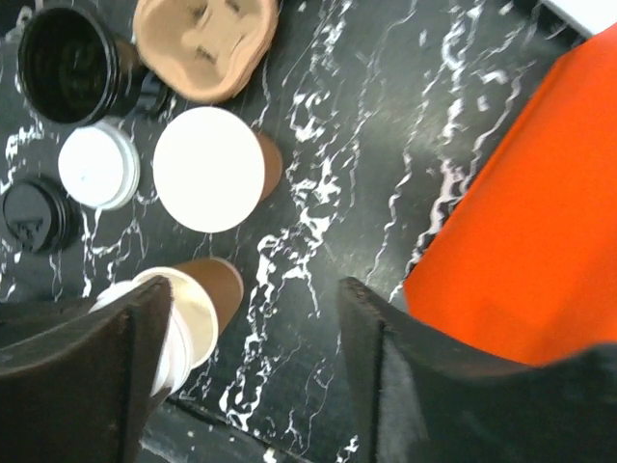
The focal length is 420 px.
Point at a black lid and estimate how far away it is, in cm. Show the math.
Location: (38, 206)
Edge pixels: (39, 177), (39, 252)
Size in the image = 252 - 177 = 75 px
Actual size: about 8.1 cm
Distance from the camera = focal length * actual size / size in the image = 420 * 8.1 / 75 = 45.4 cm
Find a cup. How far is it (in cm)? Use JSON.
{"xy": [83, 71], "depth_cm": 37.0}
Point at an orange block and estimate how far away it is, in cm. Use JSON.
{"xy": [565, 180], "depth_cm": 17.6}
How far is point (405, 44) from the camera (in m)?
0.33
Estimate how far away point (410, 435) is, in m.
0.08
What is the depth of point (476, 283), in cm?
20.8
